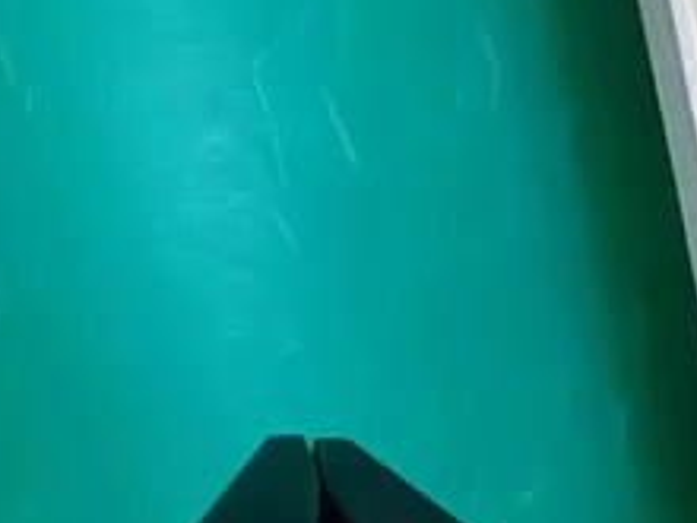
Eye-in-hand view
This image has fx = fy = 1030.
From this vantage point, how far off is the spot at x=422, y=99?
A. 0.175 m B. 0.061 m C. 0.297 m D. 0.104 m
C
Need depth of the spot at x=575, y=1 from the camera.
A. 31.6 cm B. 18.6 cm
A
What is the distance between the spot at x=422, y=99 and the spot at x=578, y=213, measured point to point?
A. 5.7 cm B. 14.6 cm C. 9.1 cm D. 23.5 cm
A
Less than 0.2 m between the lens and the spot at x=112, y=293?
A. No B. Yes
A
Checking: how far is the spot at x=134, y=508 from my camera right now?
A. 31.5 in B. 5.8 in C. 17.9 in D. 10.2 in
D
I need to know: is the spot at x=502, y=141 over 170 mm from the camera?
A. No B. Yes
B
